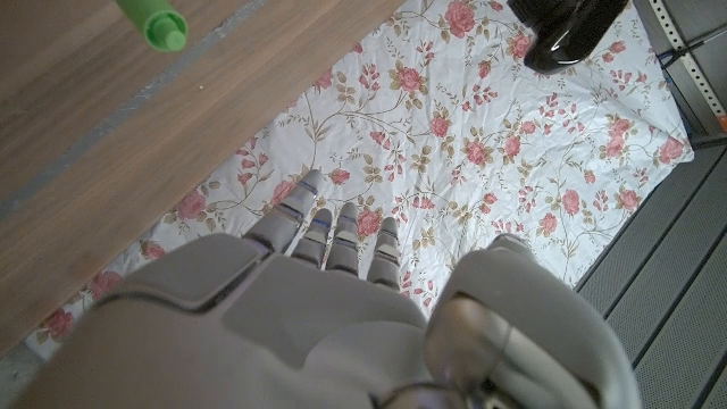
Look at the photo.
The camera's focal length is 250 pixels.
Say whether point (92, 58) sits closer to the lens than point (645, 387) does.
(A) No
(B) Yes
Answer: (B)
Point (612, 288) or point (113, 59), which one's closer?
(A) point (113, 59)
(B) point (612, 288)
Answer: (A)
Find the distance between point (130, 69) and the camera.
(A) 3.3 inches
(B) 7.7 inches
(C) 2.2 inches
(D) 5.0 inches
Answer: (B)
What distance is point (662, 232) from the camera at?
(A) 43.9 inches
(B) 22.3 inches
(C) 31.3 inches
Answer: (A)
Tell me the distance from the viewpoint to point (103, 72).
(A) 2.2 inches
(B) 13.2 inches
(C) 4.0 inches
(D) 7.3 inches
Answer: (D)
How much distance lies between point (92, 58) and point (645, 387), point to point?
(A) 39.6 inches
(B) 12.8 inches
(C) 22.5 inches
(D) 69.8 inches
Answer: (D)
Roughly how far is point (130, 69) from point (103, 72) in the actual scene?
Answer: 0.6 inches.
